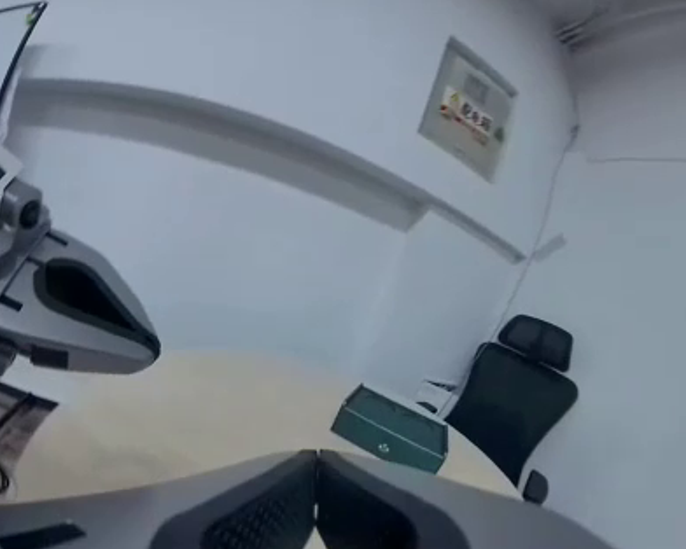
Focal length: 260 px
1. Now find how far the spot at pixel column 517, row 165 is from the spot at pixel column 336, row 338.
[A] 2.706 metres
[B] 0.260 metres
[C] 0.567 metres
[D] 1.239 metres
D
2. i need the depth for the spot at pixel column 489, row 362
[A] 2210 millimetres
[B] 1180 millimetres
B
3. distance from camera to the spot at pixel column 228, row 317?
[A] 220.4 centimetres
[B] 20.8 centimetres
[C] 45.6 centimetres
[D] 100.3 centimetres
D
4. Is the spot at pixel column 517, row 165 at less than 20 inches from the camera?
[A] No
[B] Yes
A
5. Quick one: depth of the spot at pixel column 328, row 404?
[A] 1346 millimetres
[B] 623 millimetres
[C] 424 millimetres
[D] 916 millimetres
B
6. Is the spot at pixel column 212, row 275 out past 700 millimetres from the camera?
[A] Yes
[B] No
A
